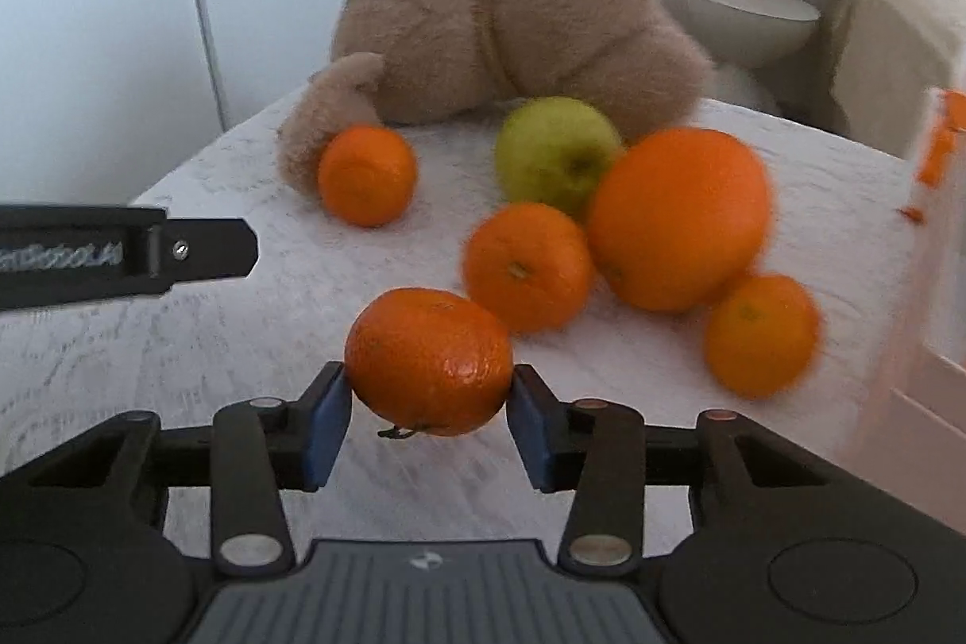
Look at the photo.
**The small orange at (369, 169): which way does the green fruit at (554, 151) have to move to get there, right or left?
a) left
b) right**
a

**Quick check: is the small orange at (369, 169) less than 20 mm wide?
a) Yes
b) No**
b

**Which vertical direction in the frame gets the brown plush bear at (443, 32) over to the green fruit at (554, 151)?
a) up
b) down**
b

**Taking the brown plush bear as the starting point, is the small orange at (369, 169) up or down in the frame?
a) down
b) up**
a

